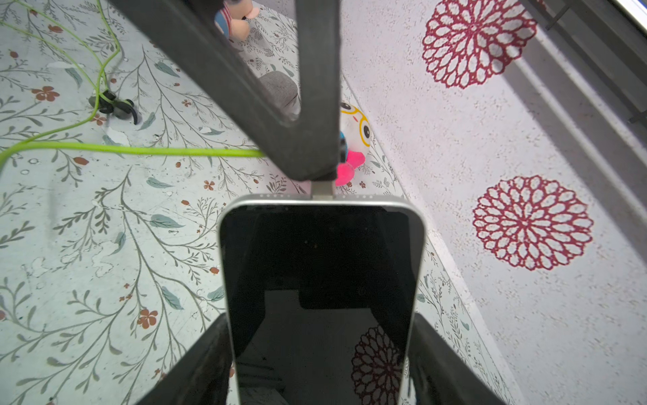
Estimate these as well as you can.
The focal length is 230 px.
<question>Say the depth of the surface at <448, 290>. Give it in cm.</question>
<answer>Around 48.9 cm.</answer>
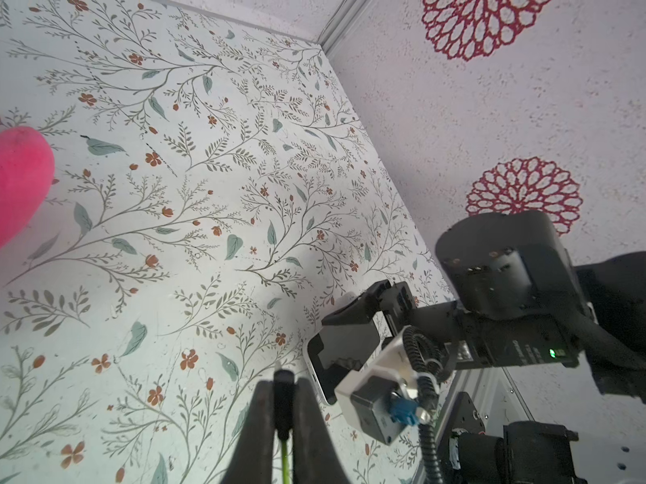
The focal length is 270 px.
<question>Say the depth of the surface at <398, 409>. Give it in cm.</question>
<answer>Around 20.7 cm.</answer>
